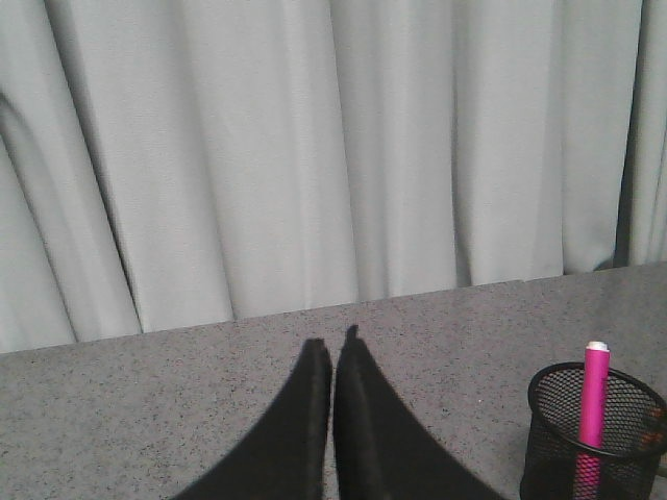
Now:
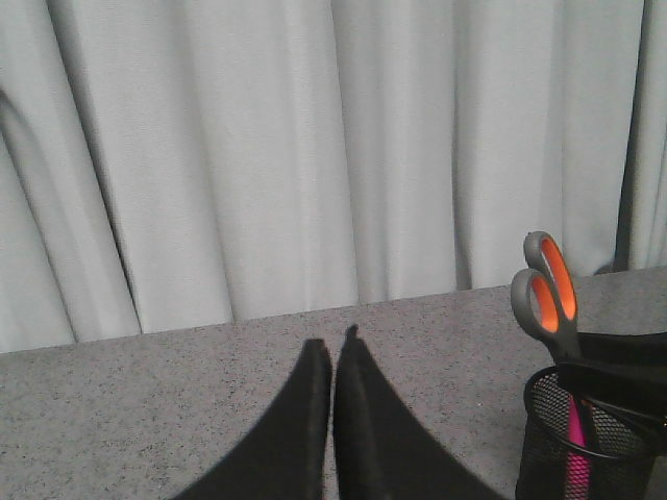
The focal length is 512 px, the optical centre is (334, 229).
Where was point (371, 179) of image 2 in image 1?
[370, 177]
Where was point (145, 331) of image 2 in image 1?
[145, 330]
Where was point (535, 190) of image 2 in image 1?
[534, 186]
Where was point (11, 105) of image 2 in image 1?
[11, 106]
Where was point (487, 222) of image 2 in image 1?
[486, 219]
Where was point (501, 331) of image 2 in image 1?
[502, 328]
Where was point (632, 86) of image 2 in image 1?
[630, 82]
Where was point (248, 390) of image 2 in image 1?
[249, 388]
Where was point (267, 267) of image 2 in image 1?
[267, 265]
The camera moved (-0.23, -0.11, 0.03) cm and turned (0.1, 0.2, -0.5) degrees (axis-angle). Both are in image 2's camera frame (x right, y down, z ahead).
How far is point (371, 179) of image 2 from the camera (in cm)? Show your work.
Match in image 1: (370, 177)
Lens distortion: small
Corrected for the turn = (370, 177) rotated by (-0.1, -0.2, 0.5) degrees = (369, 178)
Disparity in x = 369 - 371 = -2 px, too small to triangulate
Depth by eye ≈ 61.3 cm
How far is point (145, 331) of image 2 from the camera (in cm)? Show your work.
Match in image 1: (145, 330)
Lens distortion: small
Corrected for the turn = (145, 330) rotated by (-0.1, -0.2, 0.5) degrees = (142, 329)
Disparity in x = 142 - 145 = -3 px, too small to triangulate
Depth by eye ≈ 60.3 cm
